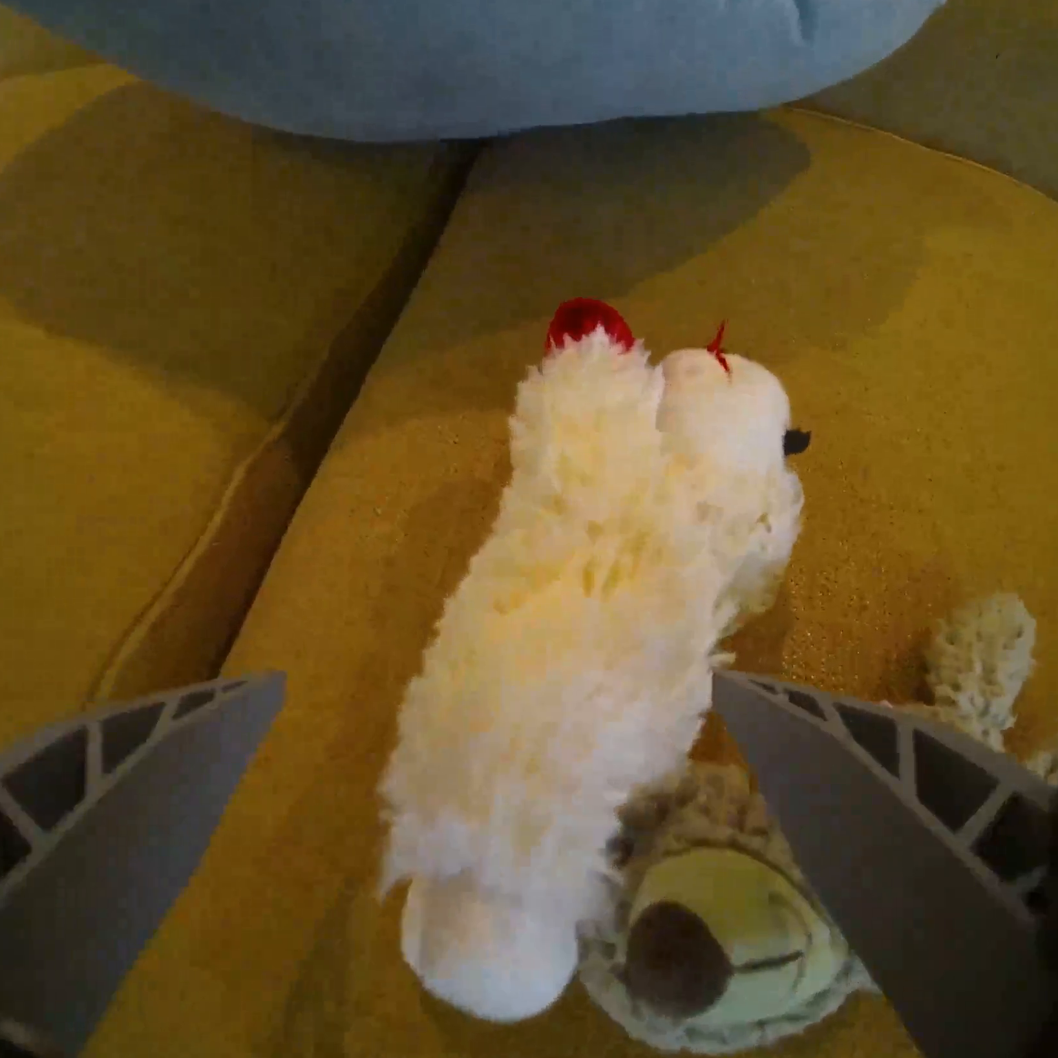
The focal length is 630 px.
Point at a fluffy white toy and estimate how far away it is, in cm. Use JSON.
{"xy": [580, 609], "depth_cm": 11.5}
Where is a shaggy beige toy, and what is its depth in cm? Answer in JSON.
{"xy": [713, 947], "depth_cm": 9.2}
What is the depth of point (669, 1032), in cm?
10.9
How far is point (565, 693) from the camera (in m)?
0.104
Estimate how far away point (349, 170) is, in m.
0.334
